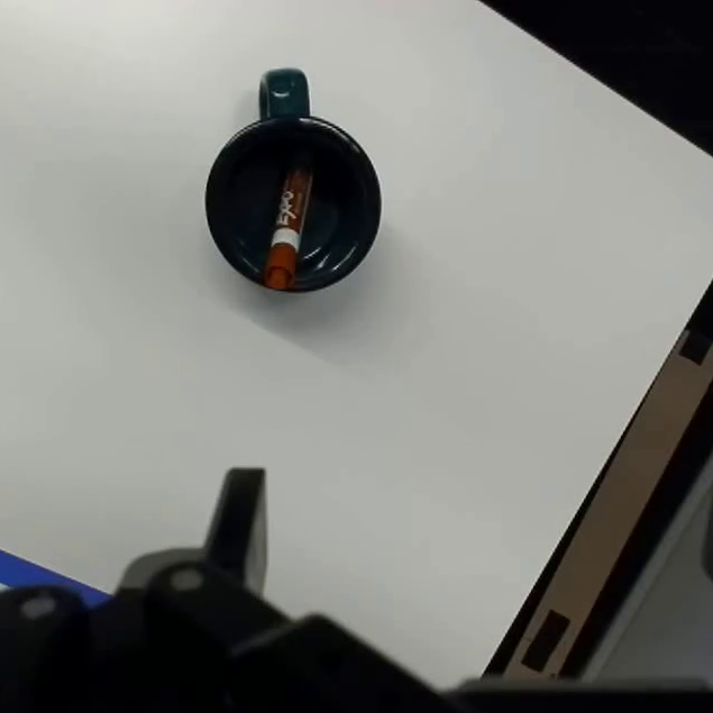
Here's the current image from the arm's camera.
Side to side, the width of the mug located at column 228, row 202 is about 0.101 m.
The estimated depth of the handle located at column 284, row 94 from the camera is 0.485 m.
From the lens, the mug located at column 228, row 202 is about 0.504 m away.
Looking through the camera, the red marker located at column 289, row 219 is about 0.500 m away.
